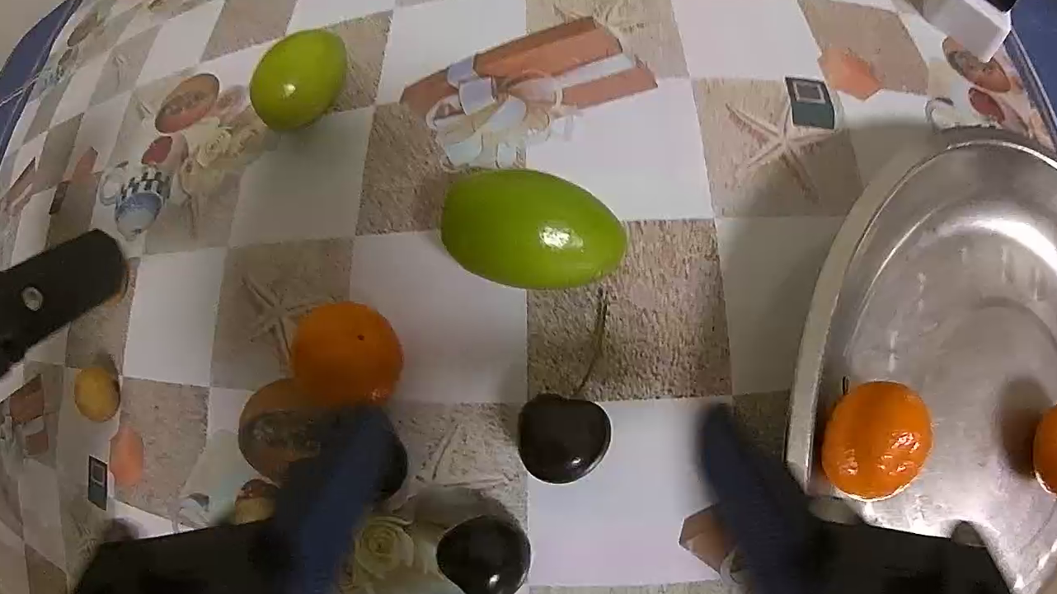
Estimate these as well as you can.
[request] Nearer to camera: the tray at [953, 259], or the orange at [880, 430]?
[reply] The orange
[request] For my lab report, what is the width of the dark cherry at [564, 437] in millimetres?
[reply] Roughly 26 mm
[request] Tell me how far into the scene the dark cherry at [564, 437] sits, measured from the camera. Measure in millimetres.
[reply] Roughly 137 mm
